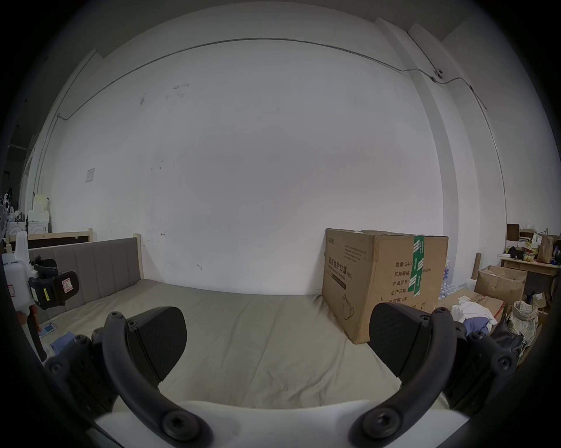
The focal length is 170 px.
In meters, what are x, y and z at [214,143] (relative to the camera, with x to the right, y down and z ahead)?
(-0.514, -0.626, 1.122)

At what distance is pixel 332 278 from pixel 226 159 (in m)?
1.110

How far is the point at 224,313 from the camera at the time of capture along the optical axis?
80.5cm

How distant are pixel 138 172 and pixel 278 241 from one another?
4.531 feet

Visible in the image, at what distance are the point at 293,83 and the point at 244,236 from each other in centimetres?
140.6

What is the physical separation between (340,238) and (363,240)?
0.254m

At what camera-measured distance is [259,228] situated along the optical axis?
1149 millimetres

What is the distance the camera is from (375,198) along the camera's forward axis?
3.934 ft

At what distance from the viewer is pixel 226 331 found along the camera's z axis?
64.5 centimetres

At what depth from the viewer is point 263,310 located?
89.4cm

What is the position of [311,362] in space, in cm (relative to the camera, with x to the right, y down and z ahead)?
(11.6, 52.2, 47.8)

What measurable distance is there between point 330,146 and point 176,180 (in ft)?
4.057

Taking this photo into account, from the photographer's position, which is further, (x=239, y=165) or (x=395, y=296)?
(x=239, y=165)

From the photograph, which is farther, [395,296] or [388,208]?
[388,208]

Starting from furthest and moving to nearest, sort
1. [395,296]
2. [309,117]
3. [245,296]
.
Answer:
[309,117], [245,296], [395,296]

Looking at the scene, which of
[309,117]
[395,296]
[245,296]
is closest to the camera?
[395,296]

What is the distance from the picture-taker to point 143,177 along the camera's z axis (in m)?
1.085

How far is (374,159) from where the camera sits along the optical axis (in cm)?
119.6

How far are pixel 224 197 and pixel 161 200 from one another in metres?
0.557

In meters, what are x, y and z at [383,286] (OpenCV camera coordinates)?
(0.417, 0.252, 0.562)

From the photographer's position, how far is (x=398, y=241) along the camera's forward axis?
56.3 centimetres

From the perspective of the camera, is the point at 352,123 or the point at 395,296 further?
the point at 352,123

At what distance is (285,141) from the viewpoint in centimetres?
115.3
